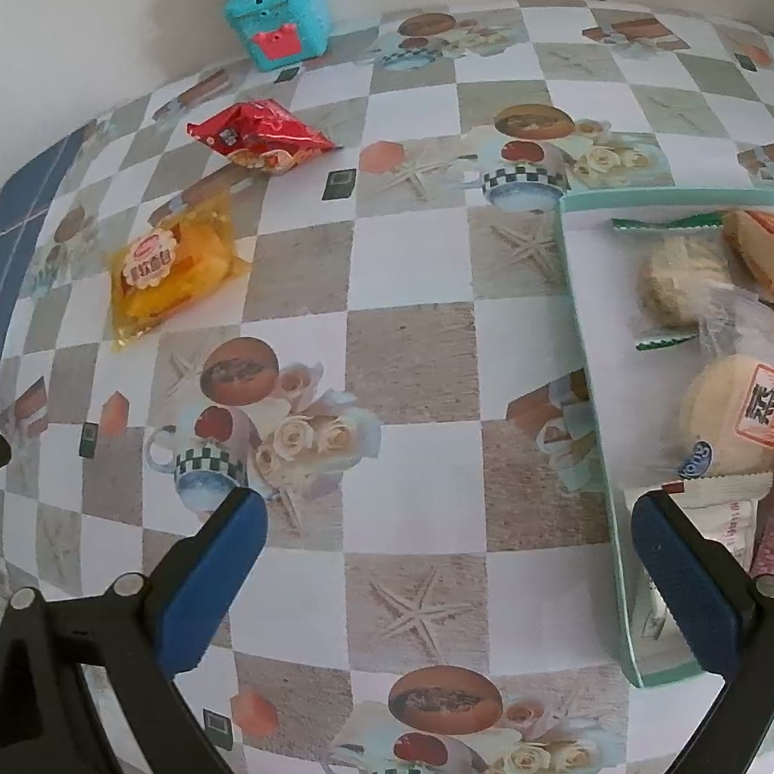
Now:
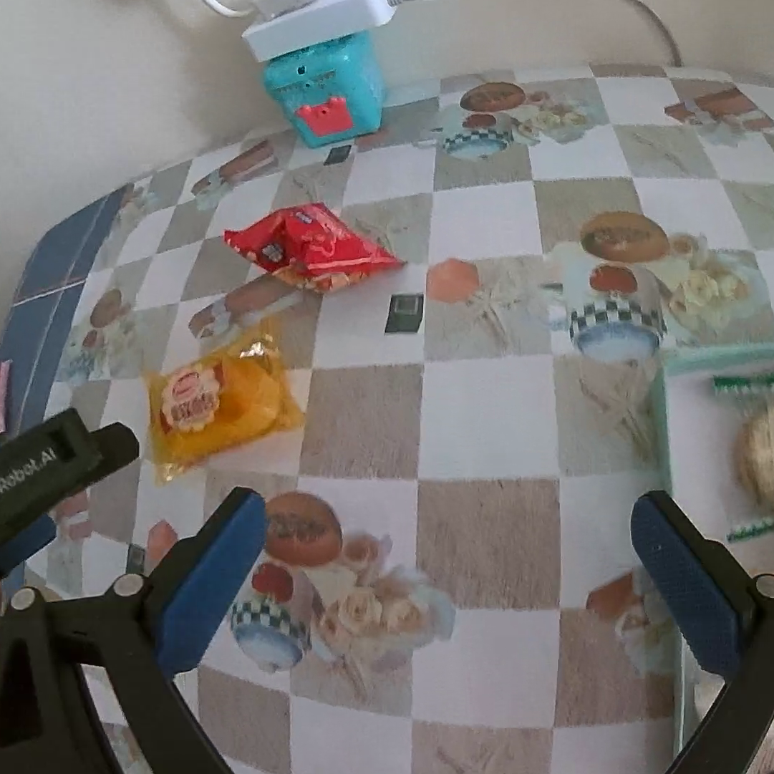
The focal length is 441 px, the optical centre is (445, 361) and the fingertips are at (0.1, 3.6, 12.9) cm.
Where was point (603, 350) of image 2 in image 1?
[512, 202]
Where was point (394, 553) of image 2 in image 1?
[325, 379]
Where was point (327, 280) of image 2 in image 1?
[274, 157]
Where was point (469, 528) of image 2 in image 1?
[392, 349]
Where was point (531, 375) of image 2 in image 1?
[448, 223]
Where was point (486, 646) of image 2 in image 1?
[412, 464]
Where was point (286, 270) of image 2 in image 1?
[239, 152]
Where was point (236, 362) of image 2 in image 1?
[192, 224]
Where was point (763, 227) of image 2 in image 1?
[667, 119]
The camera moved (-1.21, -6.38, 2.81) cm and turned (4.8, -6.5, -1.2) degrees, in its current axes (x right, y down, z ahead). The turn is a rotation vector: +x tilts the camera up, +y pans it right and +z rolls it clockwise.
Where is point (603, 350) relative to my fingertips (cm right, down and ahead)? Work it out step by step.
Match in image 1: (512, 202)
Lens distortion: too large to triangulate
Estimated depth ≈ 20.9 cm
Right of the camera ≈ 7.8 cm
Down from the camera ≈ -0.6 cm
Offset = (right, down, depth) - fingertips = (7.8, -0.6, 20.9) - (0.1, 3.6, 12.9) = (7.7, -4.2, 8.0) cm
Would the fingertips close on that exact spot? no
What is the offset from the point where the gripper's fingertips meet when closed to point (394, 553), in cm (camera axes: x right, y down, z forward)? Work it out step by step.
Match in image 1: (325, 379)
Lens distortion: too large to triangulate
Estimated depth ≈ 19.1 cm
Right of the camera ≈ -2.3 cm
Down from the camera ≈ 8.9 cm
Offset = (right, down, depth) - fingertips = (-2.3, 8.9, 19.1) - (0.1, 3.6, 12.9) = (-2.4, 5.3, 6.2) cm
Would the fingertips close on that exact spot? no
